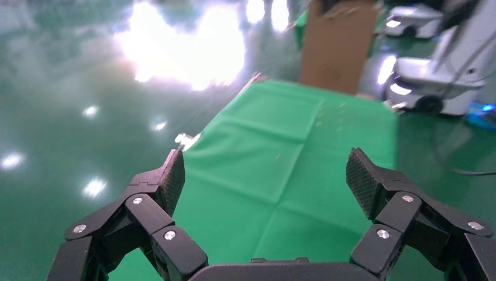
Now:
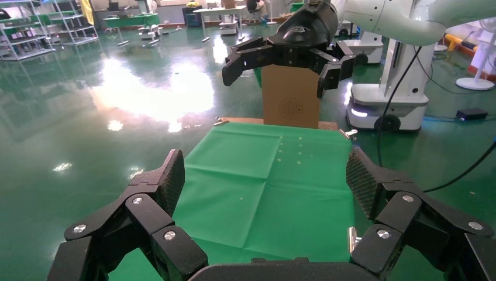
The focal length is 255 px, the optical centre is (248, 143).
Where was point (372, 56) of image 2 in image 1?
[426, 28]
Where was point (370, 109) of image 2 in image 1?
[414, 86]
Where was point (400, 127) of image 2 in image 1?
[443, 110]
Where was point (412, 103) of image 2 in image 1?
[463, 85]
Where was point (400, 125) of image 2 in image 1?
[444, 108]
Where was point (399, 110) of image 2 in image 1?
[447, 91]
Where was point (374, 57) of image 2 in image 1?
[424, 31]
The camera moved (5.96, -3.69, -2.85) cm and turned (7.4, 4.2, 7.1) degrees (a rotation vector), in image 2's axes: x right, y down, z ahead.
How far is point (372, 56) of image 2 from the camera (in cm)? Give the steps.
Same point in image 1: (426, 28)
Lens distortion: small
Without the rotation = (426, 28) rotated by (-7.4, -4.2, -7.1) degrees = (380, 52)
Disparity in x = 380 − 372 = 8 px, too small to triangulate
Estimated depth ≈ 362.0 cm
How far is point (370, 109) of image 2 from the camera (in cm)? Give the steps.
Same point in image 1: (414, 86)
Lens distortion: small
Without the rotation = (414, 86) rotated by (-7.4, -4.2, -7.1) degrees = (379, 104)
Disparity in x = 379 − 370 = 9 px, too small to triangulate
Estimated depth ≈ 217.3 cm
